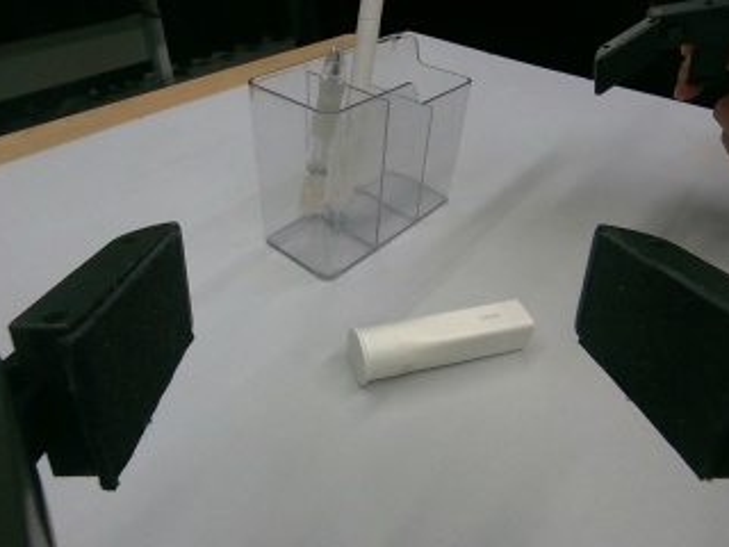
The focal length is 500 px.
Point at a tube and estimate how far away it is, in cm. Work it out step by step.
Position in the image: (440, 340)
Edge pixels: (436, 315), (446, 365)
Size in pixels = √((446 - 436)² + (365 - 315)²) = 51 px
Physical size ≈ 2.4 cm
Depth = focal length · physical size / size in pixels = 500 · 2.4 / 51 = 23.5 cm
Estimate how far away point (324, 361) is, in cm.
24.6
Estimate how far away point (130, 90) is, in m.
2.12
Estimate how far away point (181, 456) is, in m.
0.21
